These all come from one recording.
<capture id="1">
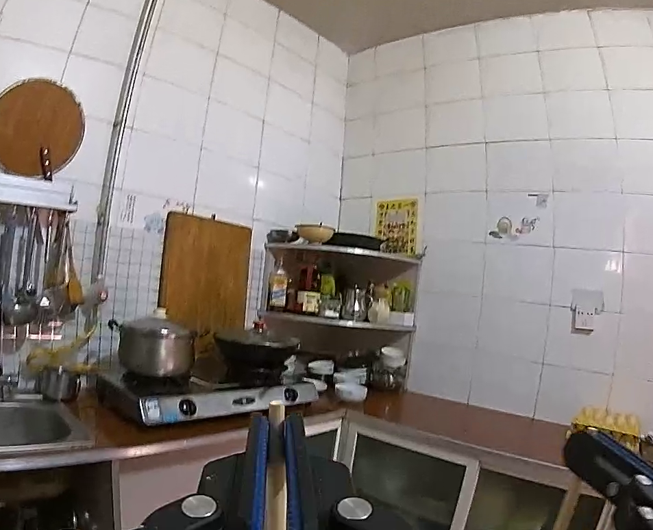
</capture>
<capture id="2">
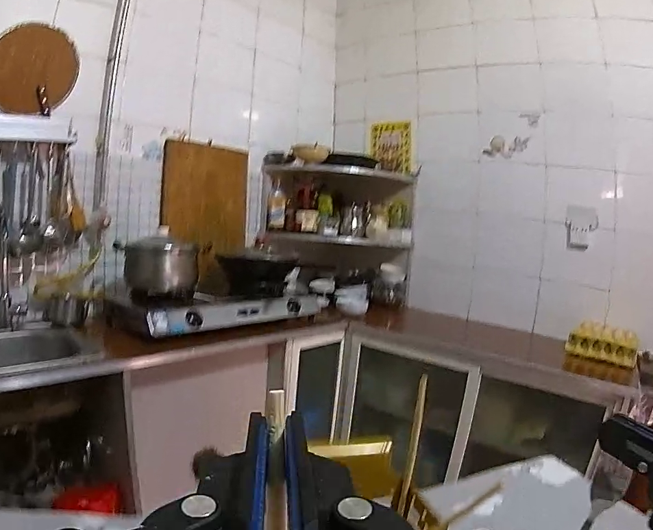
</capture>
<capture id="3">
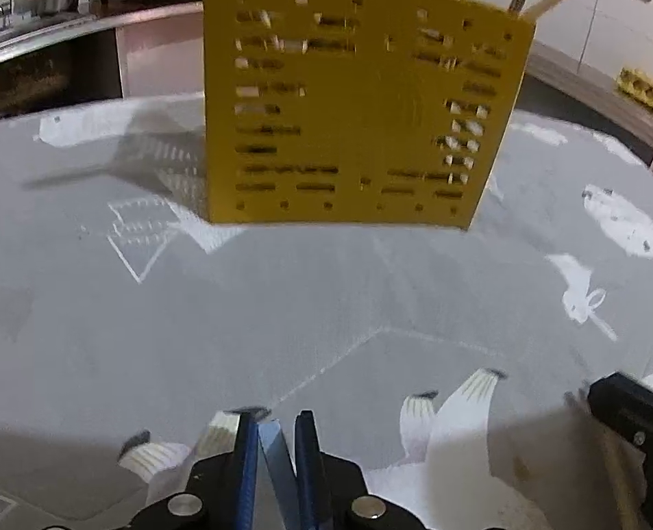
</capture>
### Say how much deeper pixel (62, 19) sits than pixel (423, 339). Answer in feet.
2.0

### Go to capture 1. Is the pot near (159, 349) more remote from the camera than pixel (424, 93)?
No

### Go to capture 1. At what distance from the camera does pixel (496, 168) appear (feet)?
6.1

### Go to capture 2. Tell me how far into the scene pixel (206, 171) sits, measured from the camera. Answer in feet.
5.6

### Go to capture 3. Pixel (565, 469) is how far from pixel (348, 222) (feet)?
0.5

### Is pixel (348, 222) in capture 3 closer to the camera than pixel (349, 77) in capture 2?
Yes

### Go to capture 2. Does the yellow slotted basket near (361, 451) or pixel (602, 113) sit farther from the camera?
pixel (602, 113)

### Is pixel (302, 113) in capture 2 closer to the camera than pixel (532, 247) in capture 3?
No

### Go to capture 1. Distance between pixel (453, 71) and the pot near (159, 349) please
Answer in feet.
6.5

